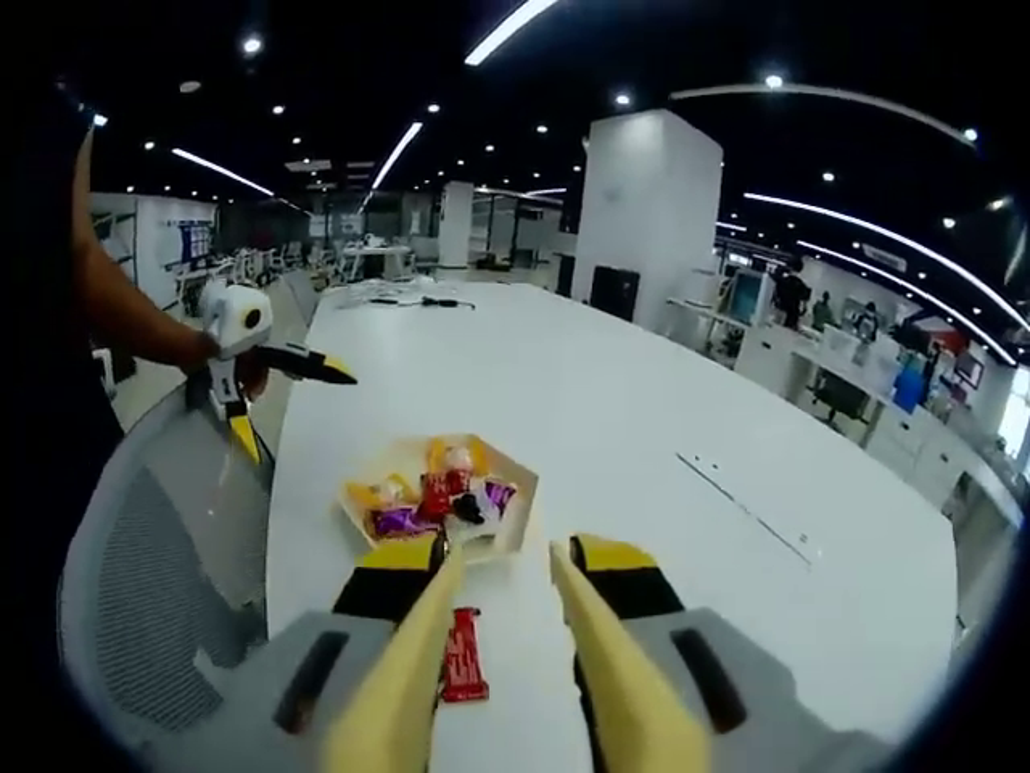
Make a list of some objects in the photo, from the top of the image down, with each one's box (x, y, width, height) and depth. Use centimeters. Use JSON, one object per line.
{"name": "white pillar", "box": [573, 110, 150, 220], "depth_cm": 238.7}
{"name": "white pillar", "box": [439, 182, 34, 85], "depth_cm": 555.4}
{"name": "gray mesh chair", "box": [283, 269, 36, 58], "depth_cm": 107.5}
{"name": "white cabinet", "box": [734, 327, 63, 69], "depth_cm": 179.5}
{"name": "hexagonal tray", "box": [338, 433, 200, 129], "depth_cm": 41.4}
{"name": "yellow wrapped candy", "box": [426, 436, 63, 41], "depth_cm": 41.7}
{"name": "red candy bar", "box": [446, 469, 26, 27], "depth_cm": 37.9}
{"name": "red candy bar", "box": [418, 473, 33, 50], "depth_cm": 31.8}
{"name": "yellow wrapped candy", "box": [346, 473, 72, 38], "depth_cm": 34.6}
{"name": "purple wrapped candy", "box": [483, 478, 34, 39], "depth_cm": 36.2}
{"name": "purple wrapped candy", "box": [372, 506, 66, 32], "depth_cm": 31.0}
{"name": "red candy bar", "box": [441, 607, 48, 95], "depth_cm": 18.2}

